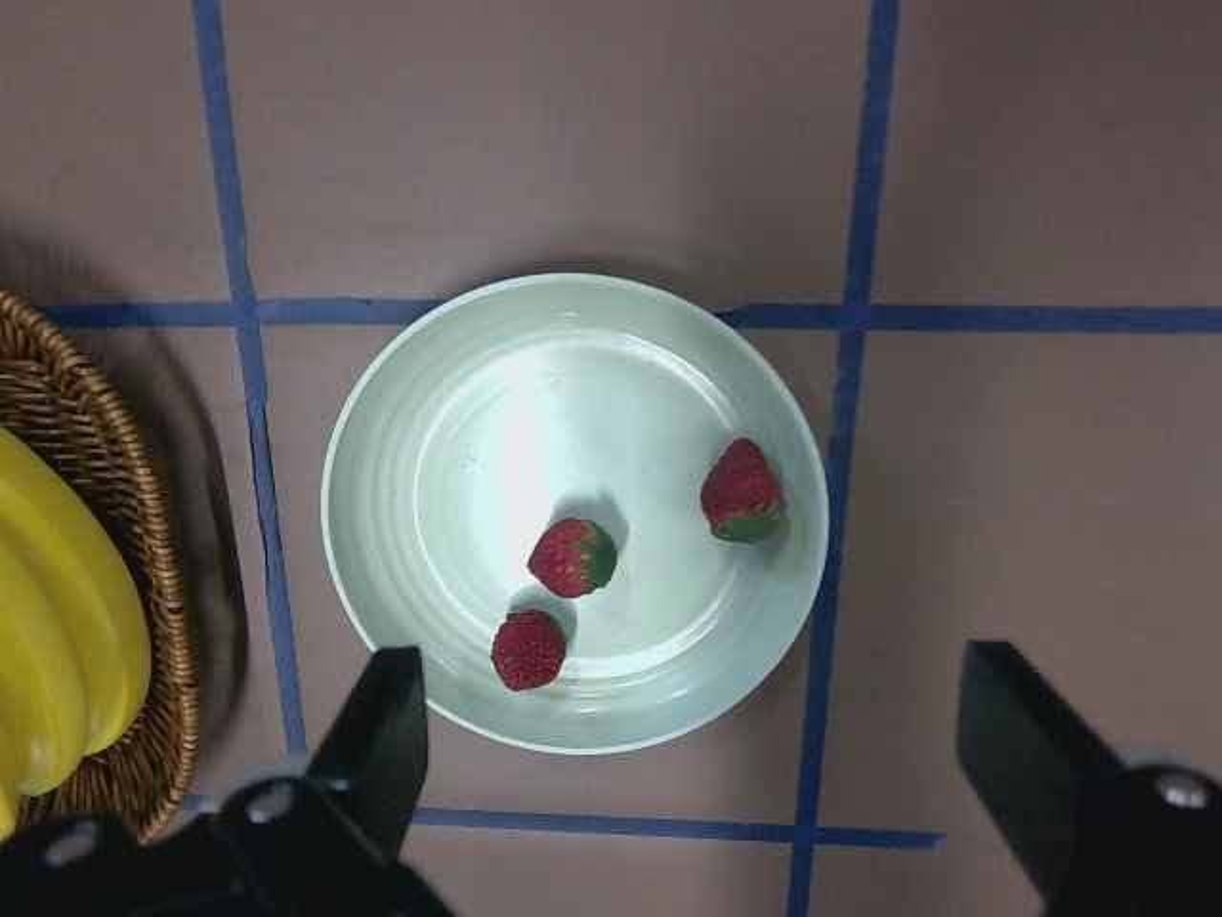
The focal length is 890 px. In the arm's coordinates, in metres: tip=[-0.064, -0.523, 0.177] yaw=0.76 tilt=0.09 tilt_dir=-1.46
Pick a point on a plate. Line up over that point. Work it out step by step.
Plate: at (545, 400)
Spot straight below the gripper: (694, 416)
Error right in the image: about -0.059 m
Error up in the image: about 0.006 m
Image right, in the arm's axes = (cos(yaw), sin(yaw)) = (cos(0.76), sin(0.76)) = (0.725, 0.689)
Image up, in the arm's axes = (-sin(yaw), cos(yaw)) = (-0.689, 0.725)
Move = error right * image right + error up * image up = -0.059 * (0.725, 0.689) + 0.006 * (-0.689, 0.725) = (-0.047, -0.036) m
New position = tip + move = (-0.064, -0.523) + (-0.047, -0.036) = (-0.111, -0.559) m
Length of the move = sqrt((-0.047)^2 + (-0.036)^2) = 0.059 m
Lined up before the move (within 0.02 m)? 0.059 >= 0.02, so no
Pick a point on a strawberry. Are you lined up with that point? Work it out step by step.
Strawberry: at (739, 495)
Spot straight below the gripper: (694, 416)
Error right in the image: about 0.015 m
Error up in the image: about -0.024 m
Image right, in the arm's axes = (cos(yaw), sin(yaw)) = (cos(0.76), sin(0.76)) = (0.725, 0.689)
Image up, in the arm's axes = (-sin(yaw), cos(yaw)) = (-0.689, 0.725)
Move = error right * image right + error up * image up = 0.015 * (0.725, 0.689) + (-0.024) * (-0.689, 0.725) = (0.027, -0.007) m
New position = tip + move = (-0.064, -0.523) + (0.027, -0.007) = (-0.037, -0.530) m
Length of the move = sqrt(0.027^2 + (-0.007)^2) = 0.028 m
Lined up (within 0.02 m)? 0.028 >= 0.02, so no
